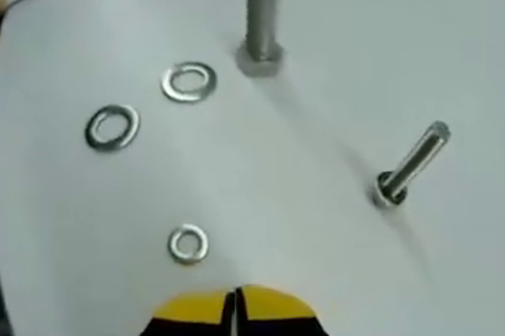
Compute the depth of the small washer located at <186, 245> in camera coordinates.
about 139 mm

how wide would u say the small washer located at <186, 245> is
about 19 mm

